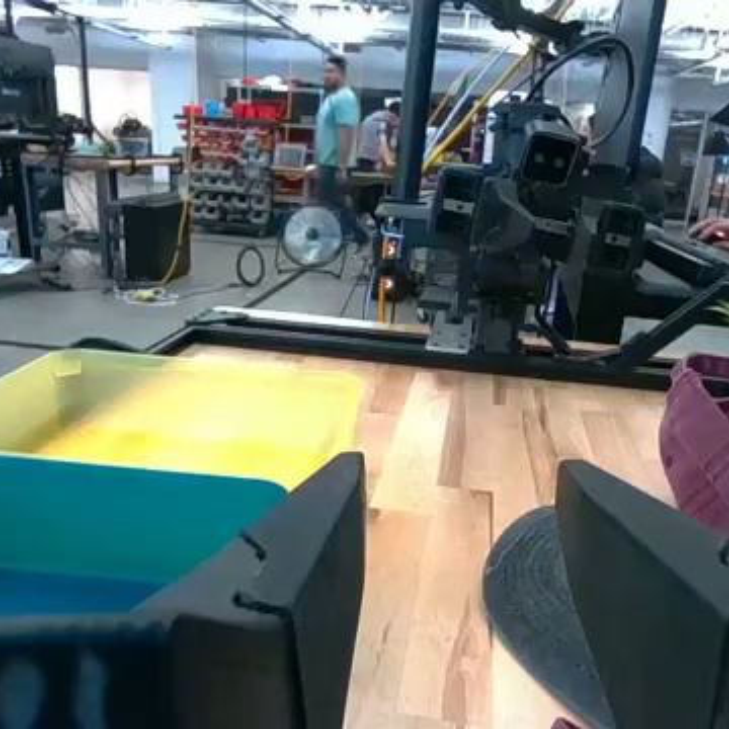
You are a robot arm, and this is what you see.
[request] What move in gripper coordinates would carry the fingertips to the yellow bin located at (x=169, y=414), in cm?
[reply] 19.8 centimeters to the left; 14.8 centimeters down; 36.7 centimeters forward.
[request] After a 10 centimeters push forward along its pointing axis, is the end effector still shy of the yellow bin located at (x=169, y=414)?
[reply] Yep.
